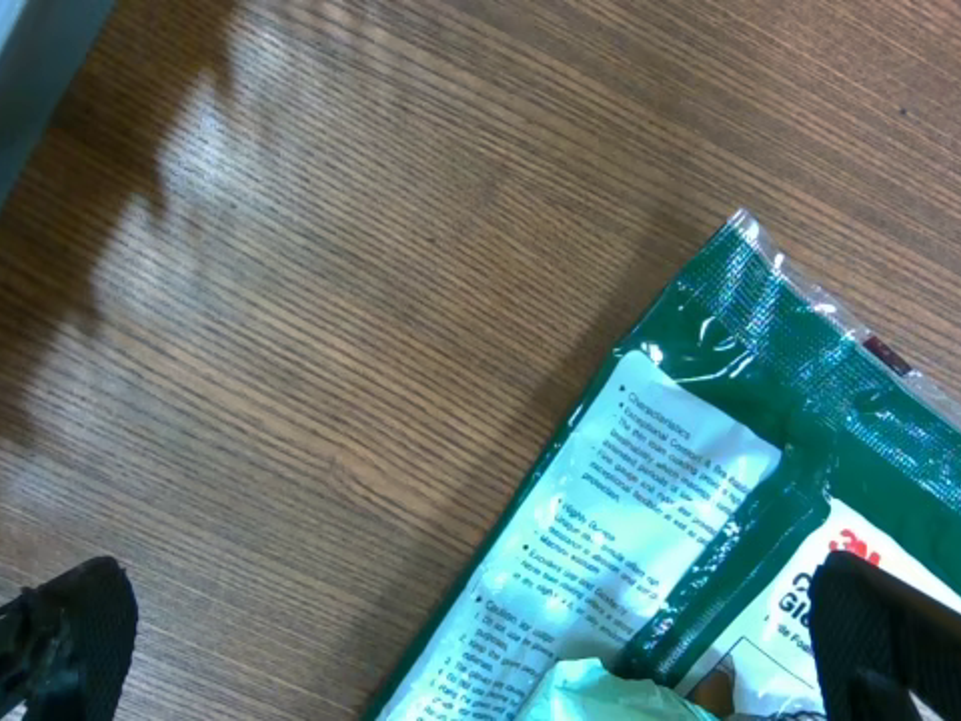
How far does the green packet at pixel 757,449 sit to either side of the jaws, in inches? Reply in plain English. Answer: 3.1 inches right, approximately.
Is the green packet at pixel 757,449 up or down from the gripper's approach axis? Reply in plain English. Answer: It's down.
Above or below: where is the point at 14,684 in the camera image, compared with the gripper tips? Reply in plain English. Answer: The point at 14,684 appears below the gripper tips in the camera image.
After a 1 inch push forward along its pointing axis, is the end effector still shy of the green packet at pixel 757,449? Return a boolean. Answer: true
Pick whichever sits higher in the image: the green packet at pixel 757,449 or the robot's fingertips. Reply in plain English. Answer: In the image, the green packet at pixel 757,449 appears higher than the robot's fingertips.
